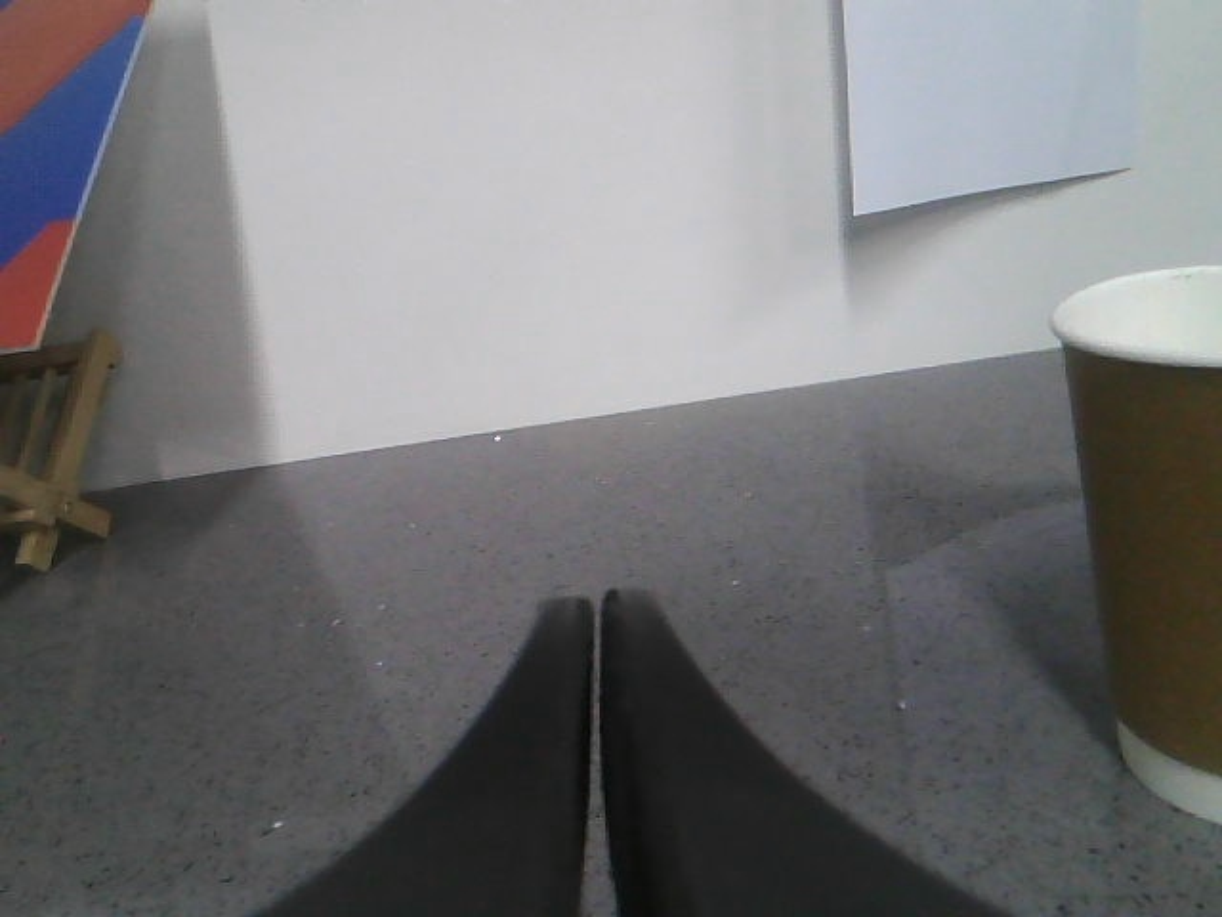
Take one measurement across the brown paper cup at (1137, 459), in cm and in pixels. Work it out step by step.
True size ≈ 14.0 cm
Edge pixels: (1137, 276), (1137, 774)
Size in pixels = 774 − 276 = 498 px
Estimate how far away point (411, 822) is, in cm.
6.9
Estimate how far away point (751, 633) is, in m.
0.367
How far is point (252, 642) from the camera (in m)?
0.429
